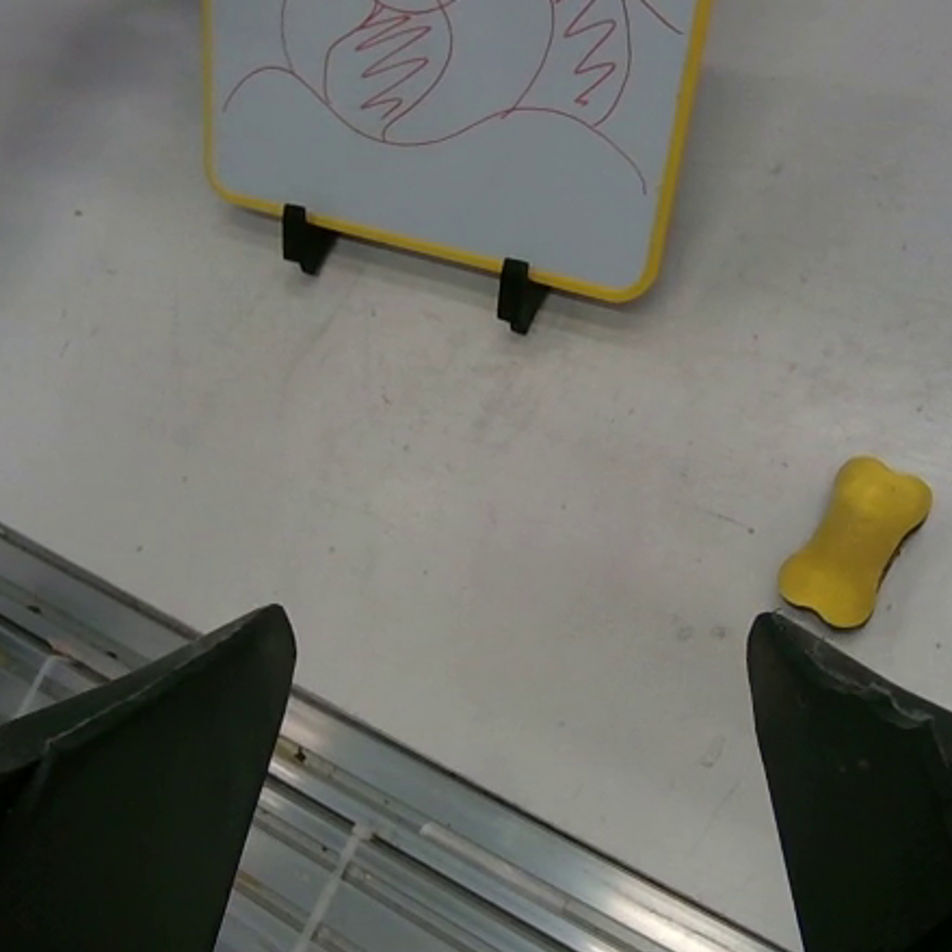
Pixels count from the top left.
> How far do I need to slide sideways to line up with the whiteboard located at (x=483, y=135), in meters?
For the whiteboard located at (x=483, y=135): 0.031 m left.
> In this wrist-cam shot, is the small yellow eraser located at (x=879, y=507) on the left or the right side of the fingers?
The small yellow eraser located at (x=879, y=507)? right.
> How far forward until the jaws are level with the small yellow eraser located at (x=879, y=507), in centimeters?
The small yellow eraser located at (x=879, y=507): 15.1 cm.
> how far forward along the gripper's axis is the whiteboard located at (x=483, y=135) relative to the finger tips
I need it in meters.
Around 0.334 m forward.
